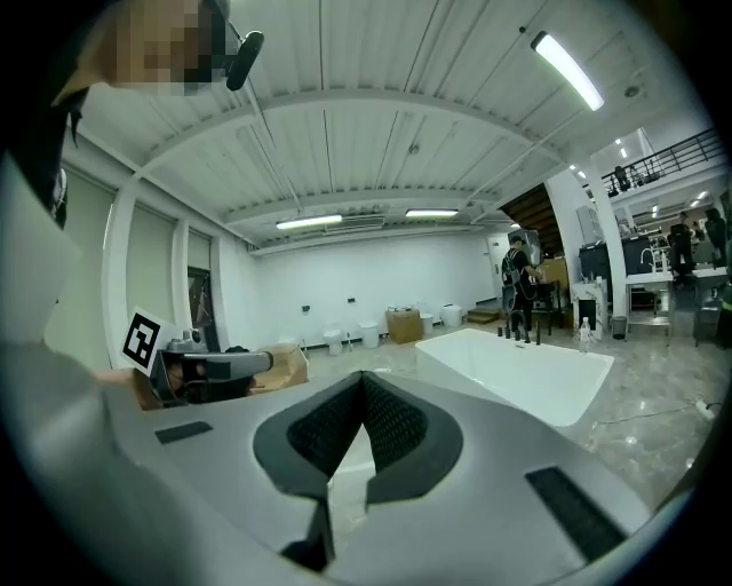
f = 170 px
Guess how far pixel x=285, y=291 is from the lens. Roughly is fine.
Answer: Approx. 397 cm
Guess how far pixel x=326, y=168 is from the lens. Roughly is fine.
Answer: Approx. 199 cm
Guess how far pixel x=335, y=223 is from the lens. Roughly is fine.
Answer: Approx. 349 cm
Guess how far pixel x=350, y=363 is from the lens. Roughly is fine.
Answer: Approx. 287 cm
